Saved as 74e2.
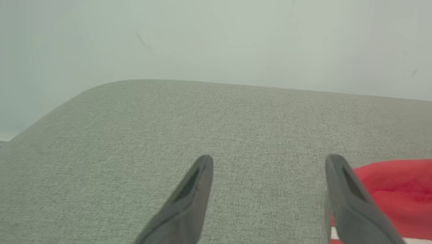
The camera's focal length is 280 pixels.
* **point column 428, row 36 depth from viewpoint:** 50 centimetres.
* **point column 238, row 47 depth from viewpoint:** 60 centimetres.
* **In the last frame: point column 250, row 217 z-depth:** 21 centimetres.
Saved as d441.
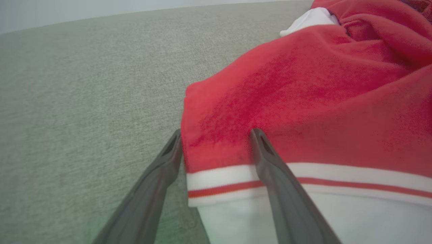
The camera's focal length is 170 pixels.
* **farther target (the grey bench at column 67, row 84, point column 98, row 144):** The grey bench at column 67, row 84.
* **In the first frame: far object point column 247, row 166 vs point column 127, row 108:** Point column 127, row 108.
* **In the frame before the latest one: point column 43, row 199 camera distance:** 25 centimetres.
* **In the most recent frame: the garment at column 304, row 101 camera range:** 11 centimetres.
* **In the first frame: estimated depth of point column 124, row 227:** 21 centimetres.
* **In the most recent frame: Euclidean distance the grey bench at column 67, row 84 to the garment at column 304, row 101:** 19 centimetres.
